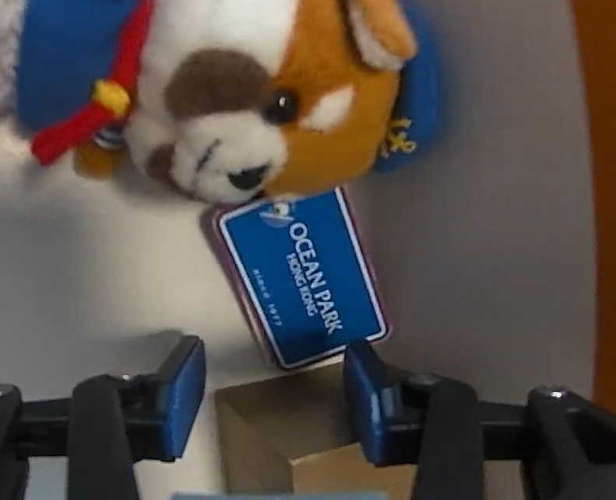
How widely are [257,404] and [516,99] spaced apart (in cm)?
11.2

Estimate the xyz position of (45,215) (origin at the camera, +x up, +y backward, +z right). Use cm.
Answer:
(0.9, -15.2, -7.4)

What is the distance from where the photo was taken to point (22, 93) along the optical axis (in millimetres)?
113

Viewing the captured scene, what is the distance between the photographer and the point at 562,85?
0.365ft

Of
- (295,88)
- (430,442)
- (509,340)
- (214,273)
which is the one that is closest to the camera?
(430,442)

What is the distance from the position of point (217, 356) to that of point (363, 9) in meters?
0.117

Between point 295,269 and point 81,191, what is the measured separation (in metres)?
0.068

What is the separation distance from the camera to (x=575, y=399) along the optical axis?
0.288 feet

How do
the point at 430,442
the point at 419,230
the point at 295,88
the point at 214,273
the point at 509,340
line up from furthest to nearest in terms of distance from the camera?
the point at 214,273 → the point at 419,230 → the point at 509,340 → the point at 295,88 → the point at 430,442

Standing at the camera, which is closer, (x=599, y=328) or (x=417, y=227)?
(x=599, y=328)

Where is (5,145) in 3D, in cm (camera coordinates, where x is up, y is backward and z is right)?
(2.8, -14.4, -8.4)

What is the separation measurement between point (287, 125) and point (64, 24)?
0.052 m

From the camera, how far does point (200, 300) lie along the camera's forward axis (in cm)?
17.8

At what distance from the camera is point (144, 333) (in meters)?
0.170

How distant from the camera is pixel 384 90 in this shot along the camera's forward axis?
12.6 cm

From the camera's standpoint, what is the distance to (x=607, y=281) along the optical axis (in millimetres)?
113

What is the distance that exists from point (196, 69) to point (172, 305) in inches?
3.39

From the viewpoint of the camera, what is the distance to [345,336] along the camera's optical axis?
186mm

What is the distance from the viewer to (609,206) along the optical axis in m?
0.109

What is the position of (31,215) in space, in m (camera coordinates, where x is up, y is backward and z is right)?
(0.009, -0.150, -0.078)

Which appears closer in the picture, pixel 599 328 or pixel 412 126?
pixel 599 328

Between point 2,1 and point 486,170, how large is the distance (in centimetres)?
11.6

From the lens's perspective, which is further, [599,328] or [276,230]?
[276,230]
